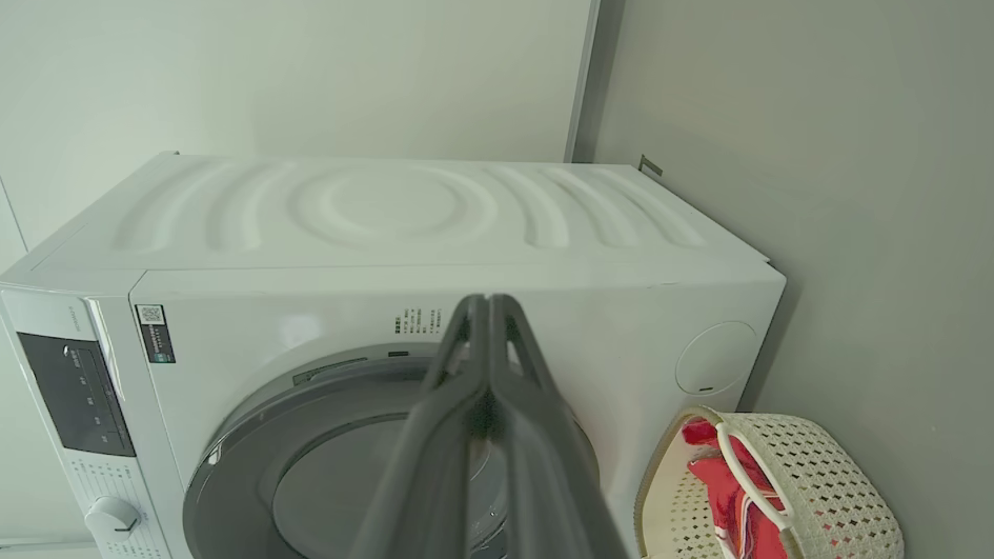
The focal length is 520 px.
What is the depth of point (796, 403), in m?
0.58
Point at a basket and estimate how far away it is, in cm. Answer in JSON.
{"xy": [836, 525], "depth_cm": 42.3}
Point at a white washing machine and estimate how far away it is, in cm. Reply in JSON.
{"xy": [229, 307], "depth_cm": 48.6}
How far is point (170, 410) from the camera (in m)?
0.52
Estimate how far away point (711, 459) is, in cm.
56.5
